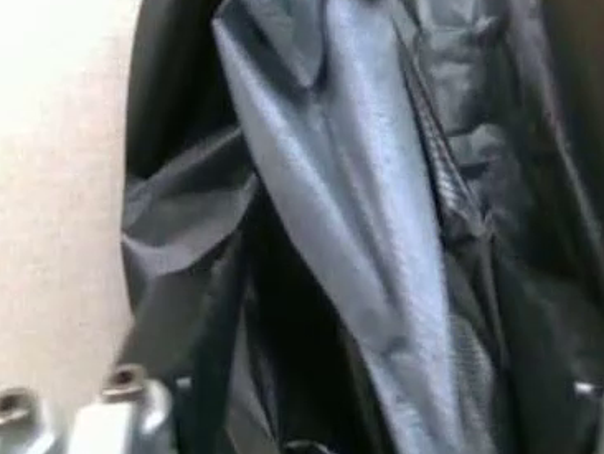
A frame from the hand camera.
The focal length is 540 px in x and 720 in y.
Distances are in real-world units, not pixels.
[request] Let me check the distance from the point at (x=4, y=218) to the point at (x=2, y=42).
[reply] 51 mm
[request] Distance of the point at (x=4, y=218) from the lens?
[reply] 217 mm
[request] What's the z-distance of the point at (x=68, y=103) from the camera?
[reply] 220 mm
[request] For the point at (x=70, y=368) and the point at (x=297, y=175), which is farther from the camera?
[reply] the point at (x=70, y=368)
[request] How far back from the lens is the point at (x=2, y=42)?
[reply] 206 mm
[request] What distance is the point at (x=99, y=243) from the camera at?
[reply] 237 mm
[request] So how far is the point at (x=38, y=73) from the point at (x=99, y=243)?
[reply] 57 mm
